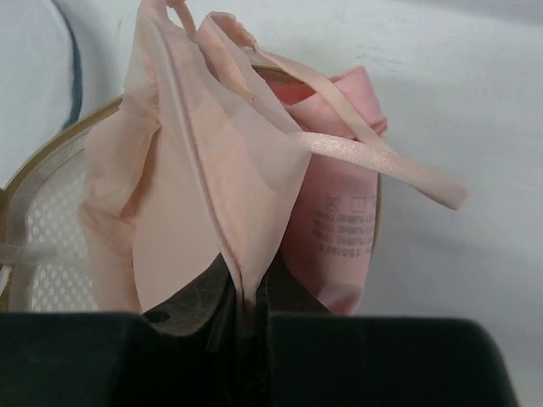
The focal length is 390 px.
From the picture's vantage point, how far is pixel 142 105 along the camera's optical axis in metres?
0.154

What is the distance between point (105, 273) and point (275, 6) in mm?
186

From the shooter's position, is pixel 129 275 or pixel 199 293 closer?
pixel 199 293

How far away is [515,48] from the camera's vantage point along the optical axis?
0.218 m

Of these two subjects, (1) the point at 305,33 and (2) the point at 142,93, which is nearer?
(2) the point at 142,93

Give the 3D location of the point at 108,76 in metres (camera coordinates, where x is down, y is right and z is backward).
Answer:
(-0.084, -0.109, -0.256)

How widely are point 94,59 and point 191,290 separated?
0.225m

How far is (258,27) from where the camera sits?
0.243m

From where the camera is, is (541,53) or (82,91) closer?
(541,53)

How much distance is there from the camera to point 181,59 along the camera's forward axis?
0.425ft

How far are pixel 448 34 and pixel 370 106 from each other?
0.137m

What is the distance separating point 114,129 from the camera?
6.39 inches

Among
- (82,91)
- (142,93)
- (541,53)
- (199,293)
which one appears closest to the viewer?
(199,293)

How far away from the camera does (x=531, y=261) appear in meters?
0.213

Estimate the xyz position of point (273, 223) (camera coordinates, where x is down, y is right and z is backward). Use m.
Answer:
(0.005, 0.000, -0.101)

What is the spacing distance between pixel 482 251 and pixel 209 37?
7.15 inches

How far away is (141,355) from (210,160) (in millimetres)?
82

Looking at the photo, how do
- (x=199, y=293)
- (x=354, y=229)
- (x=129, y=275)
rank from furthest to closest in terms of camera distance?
(x=129, y=275) → (x=354, y=229) → (x=199, y=293)

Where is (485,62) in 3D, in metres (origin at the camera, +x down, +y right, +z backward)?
(-0.081, 0.122, -0.221)

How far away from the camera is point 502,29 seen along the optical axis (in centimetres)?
22.0

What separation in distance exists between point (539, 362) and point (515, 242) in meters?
0.065

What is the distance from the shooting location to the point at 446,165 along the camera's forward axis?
0.222 meters

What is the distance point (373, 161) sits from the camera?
10.3cm
